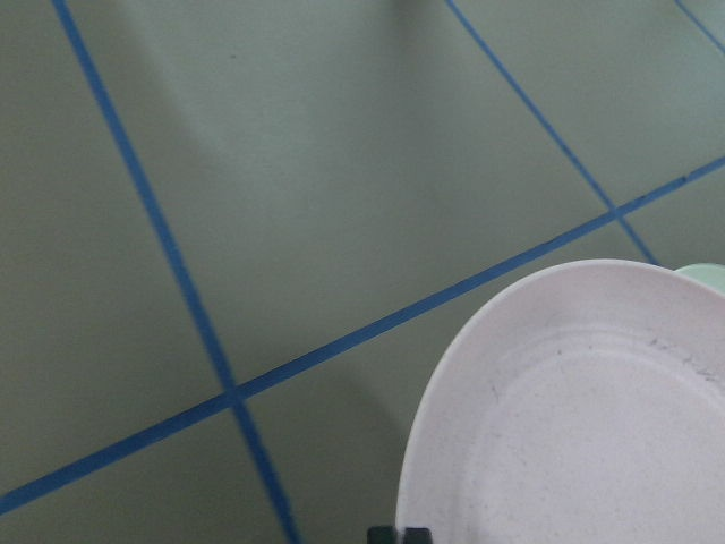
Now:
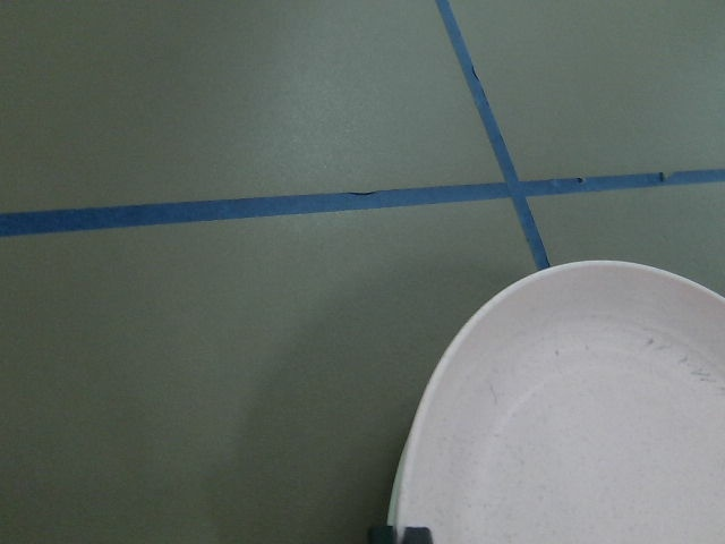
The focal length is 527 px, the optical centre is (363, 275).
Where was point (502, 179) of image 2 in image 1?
[605, 210]
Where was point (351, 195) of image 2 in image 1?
[548, 245]
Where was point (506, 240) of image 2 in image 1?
[627, 246]
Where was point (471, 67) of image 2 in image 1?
[567, 150]
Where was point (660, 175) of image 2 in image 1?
[685, 180]
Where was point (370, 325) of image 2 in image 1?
hidden
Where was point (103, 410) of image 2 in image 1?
hidden
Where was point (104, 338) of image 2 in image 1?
hidden
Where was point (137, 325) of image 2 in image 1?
hidden
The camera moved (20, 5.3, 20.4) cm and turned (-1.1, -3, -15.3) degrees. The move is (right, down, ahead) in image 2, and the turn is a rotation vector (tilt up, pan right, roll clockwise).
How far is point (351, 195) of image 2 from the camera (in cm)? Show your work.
Same point in image 1: (548, 245)
Lens distortion: small
Corrected for the turn = (548, 245) rotated by (1.1, 3, 15.3) degrees = (582, 289)
Parallax in x = 582 - 351 = 231 px
Pixels from centre = 582 - 363 = 219 px
Depth = (focal length × move right - pixels from centre × move ahead) / parallax = (527 × 20 - 219 × 20.4) / 231 = (10540 - 4467.6) / 231 = 6072.4 / 231 = 26.3 cm
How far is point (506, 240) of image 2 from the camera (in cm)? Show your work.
Same point in image 1: (627, 246)
Lens distortion: small
Corrected for the turn = (627, 246) rotated by (1.1, 3, 15.3) degrees = (662, 311)
Parallax in x = 662 - 506 = 156 px
Pixels from centre = 662 - 363 = 299 px
Depth = (focal length × move right - pixels from centre × move ahead) / parallax = (527 × 20 - 299 × 20.4) / 156 = (10540 - 6099.6) / 156 = 4440.4 / 156 = 28.5 cm
